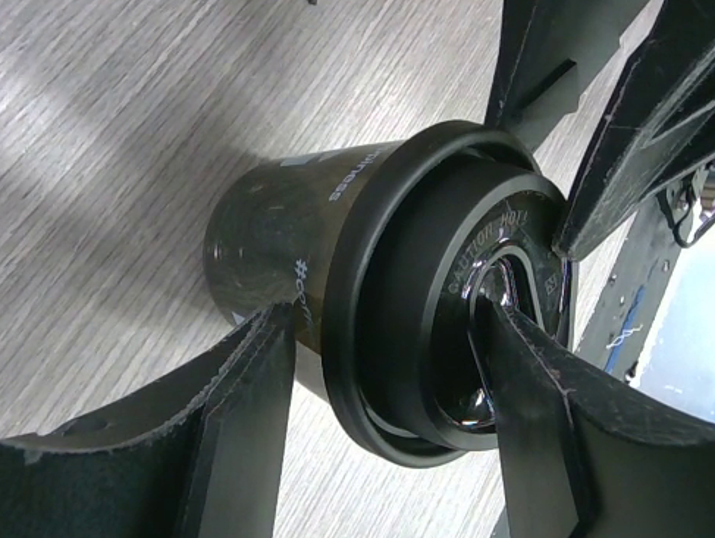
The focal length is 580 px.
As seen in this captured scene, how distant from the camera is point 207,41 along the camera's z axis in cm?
18.8

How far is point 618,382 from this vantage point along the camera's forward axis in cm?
9.0

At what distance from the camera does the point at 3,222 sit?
161 mm

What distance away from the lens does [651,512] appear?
0.178 feet

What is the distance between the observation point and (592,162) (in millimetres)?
133

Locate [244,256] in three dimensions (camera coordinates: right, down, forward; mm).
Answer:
(-32, -4, 168)

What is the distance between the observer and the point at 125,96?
0.17 m

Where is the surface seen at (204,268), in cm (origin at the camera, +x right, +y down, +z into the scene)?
(-5.1, 0.0, 19.8)

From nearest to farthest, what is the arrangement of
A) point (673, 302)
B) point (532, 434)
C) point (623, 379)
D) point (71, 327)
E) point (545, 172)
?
point (532, 434) < point (71, 327) < point (545, 172) < point (623, 379) < point (673, 302)

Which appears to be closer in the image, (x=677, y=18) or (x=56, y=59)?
(x=677, y=18)

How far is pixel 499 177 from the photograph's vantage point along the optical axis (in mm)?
128

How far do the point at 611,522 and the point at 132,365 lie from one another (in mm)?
165

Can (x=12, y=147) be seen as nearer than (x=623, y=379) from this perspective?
Yes

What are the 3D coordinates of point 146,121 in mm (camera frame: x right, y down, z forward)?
(-65, -46, 181)

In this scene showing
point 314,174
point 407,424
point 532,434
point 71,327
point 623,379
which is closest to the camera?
point 532,434

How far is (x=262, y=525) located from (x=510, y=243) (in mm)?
81

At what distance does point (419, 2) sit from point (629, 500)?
0.775 ft

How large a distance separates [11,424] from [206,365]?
0.347ft

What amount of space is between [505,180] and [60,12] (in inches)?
5.09

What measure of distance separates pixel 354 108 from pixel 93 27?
0.329 feet

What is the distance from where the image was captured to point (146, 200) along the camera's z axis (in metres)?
0.18

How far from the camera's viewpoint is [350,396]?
0.13 meters

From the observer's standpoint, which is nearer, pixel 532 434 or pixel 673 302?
pixel 532 434
